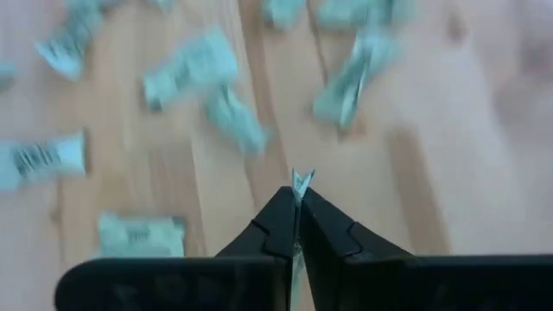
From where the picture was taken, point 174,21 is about 18.7 cm away.
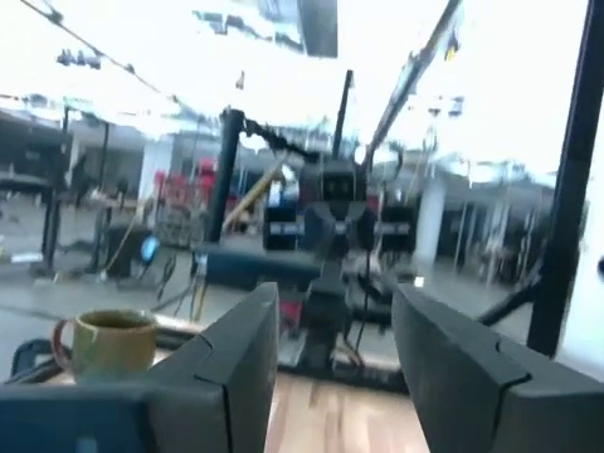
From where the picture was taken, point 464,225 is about 409.3 cm away.
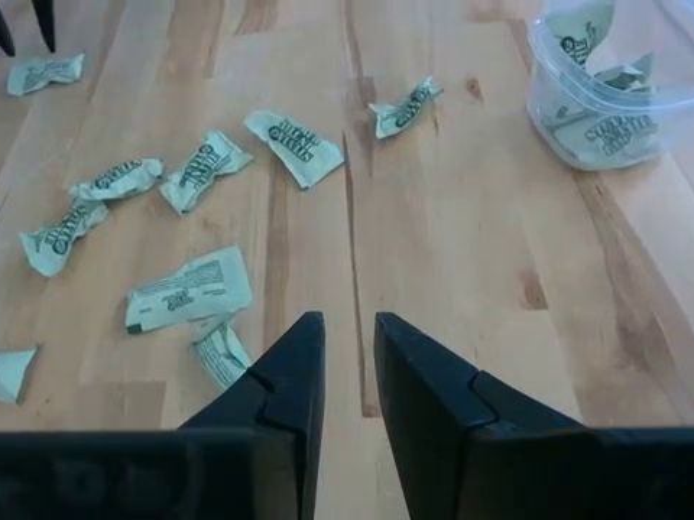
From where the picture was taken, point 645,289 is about 22.2 cm away.
